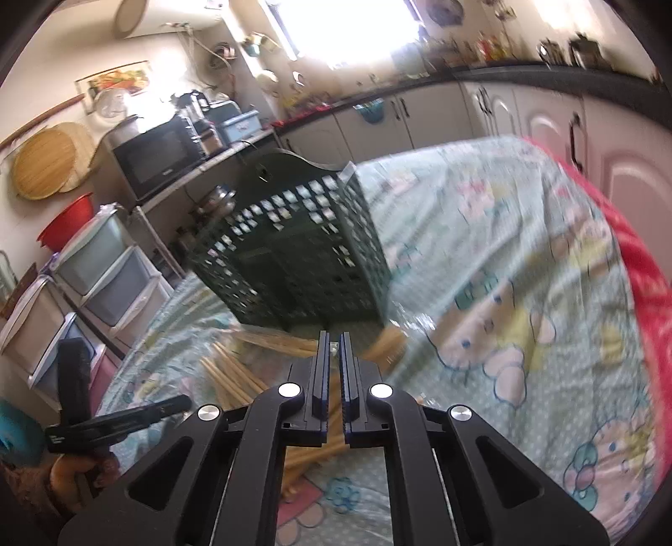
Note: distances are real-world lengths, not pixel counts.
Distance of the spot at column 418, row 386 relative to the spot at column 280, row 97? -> 2358 mm
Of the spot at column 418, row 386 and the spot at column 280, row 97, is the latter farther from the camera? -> yes
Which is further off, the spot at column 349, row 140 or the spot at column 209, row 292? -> the spot at column 349, row 140
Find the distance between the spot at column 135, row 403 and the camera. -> 260 mm
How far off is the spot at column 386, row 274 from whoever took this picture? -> 249 mm
